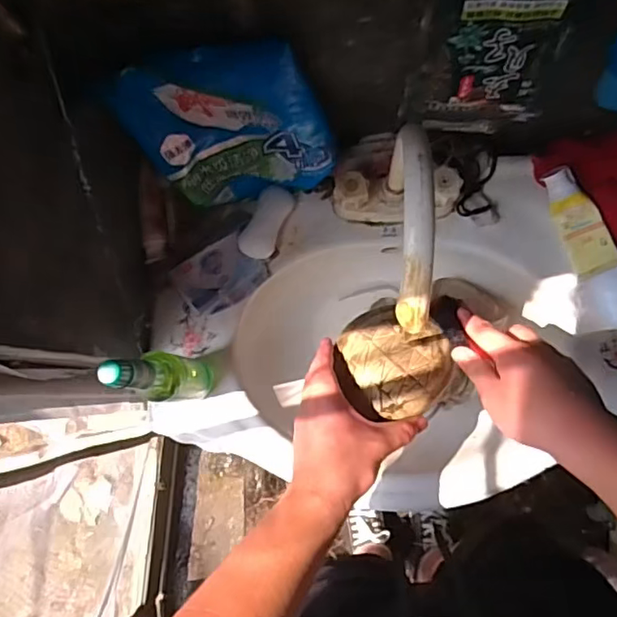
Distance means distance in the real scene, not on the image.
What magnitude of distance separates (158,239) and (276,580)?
422 mm

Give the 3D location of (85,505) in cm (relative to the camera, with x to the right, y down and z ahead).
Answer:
(-55.8, 49.3, 143.1)

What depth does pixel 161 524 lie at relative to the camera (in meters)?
1.25

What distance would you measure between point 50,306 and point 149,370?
0.10m

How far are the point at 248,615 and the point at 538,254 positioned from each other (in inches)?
19.43

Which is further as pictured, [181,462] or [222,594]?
[181,462]

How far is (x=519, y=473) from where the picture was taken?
62.0cm

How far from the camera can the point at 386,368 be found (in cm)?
54.5

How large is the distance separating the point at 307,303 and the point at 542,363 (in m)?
0.33

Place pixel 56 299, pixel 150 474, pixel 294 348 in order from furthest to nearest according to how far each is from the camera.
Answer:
pixel 150 474
pixel 294 348
pixel 56 299

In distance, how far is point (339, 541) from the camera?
1.29 meters

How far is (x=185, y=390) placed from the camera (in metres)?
0.57

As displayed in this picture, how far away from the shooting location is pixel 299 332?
0.74 metres

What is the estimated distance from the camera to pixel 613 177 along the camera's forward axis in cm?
61.8

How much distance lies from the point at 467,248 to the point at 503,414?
0.27 meters

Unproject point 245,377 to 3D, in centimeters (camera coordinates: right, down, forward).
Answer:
(-7.5, 8.1, 67.7)

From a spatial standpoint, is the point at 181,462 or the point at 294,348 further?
the point at 181,462

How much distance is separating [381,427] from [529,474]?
23.7cm

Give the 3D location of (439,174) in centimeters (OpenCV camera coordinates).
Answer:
(13.8, -14.1, 60.1)

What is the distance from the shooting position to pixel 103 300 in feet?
1.83

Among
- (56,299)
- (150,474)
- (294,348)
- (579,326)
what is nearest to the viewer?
(56,299)

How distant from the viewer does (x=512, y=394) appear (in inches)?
18.15

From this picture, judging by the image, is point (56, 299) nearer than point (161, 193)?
Yes
